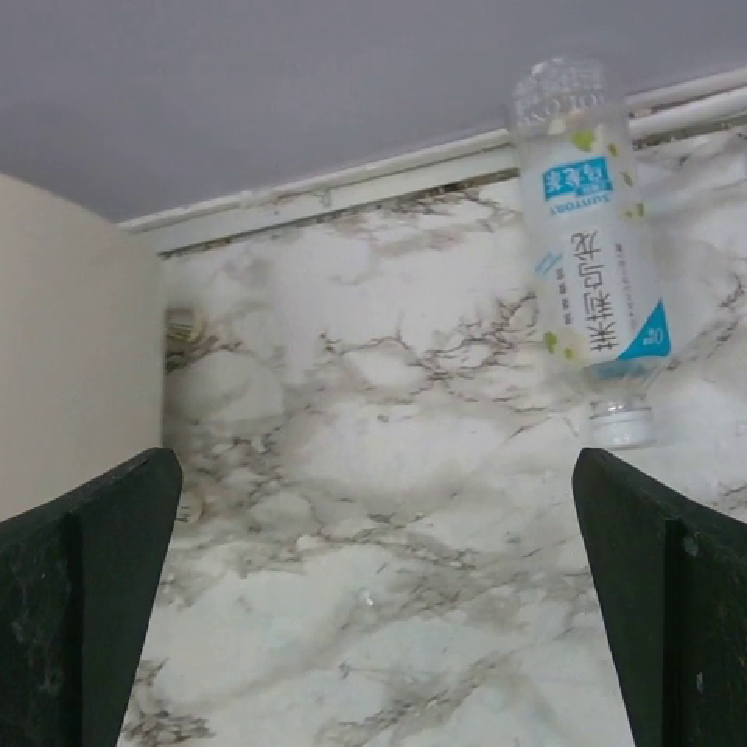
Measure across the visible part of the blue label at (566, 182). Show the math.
Actual size ≈ 3.2 cm
Edges: (544, 187), (608, 174)
Size in pixels = sqrt((608 - 544)^2 + (187 - 174)^2) = 65 px
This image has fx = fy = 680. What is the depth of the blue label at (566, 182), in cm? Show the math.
Depth = focal length * actual size / size in pixels = 680 * 3.2 / 65 = 33.5 cm
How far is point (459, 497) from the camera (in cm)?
39.6
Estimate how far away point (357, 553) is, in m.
0.413
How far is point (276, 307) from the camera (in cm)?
46.1
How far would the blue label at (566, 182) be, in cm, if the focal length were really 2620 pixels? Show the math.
Depth = focal length * actual size / size in pixels = 2620 * 3.2 / 65 = 129.0 cm
